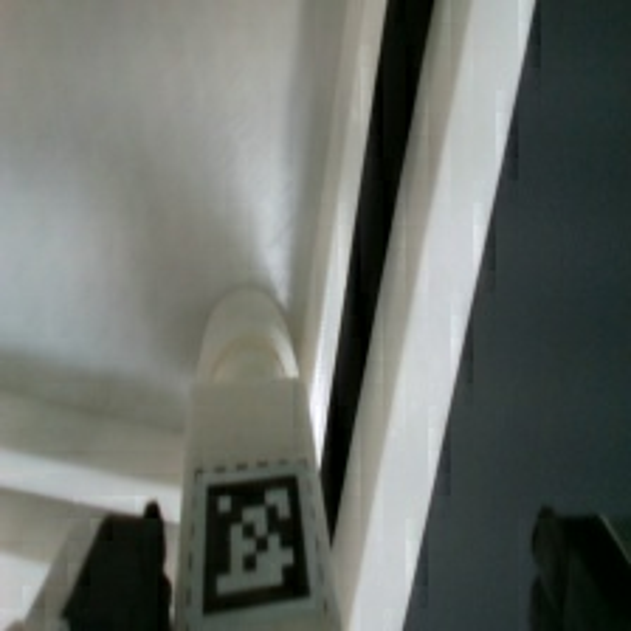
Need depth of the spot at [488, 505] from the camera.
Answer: 7.7 in
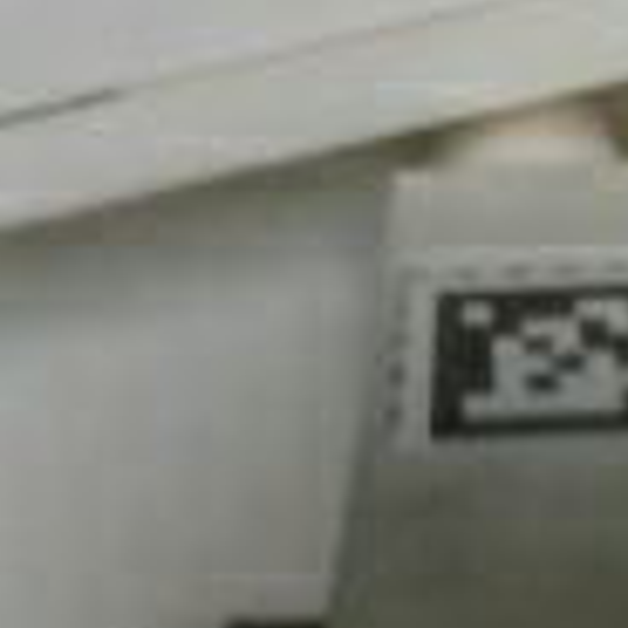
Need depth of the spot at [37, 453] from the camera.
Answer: 6.3 in
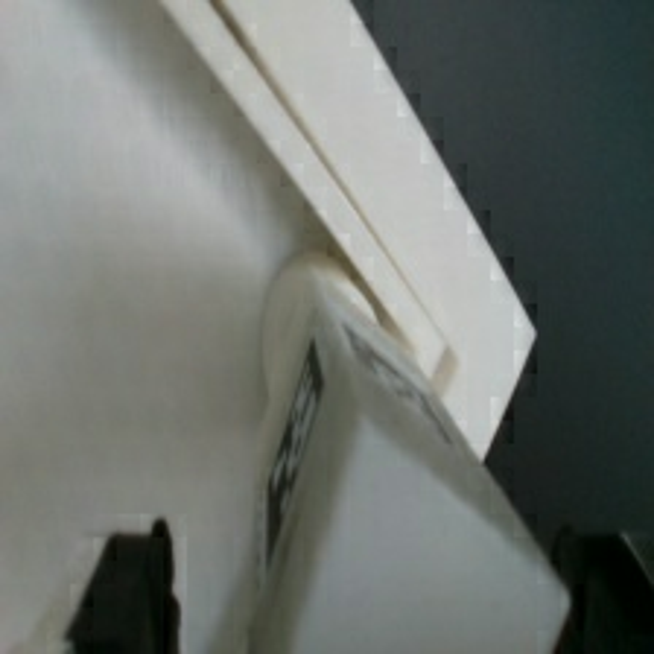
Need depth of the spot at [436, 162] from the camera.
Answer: 5.0 in
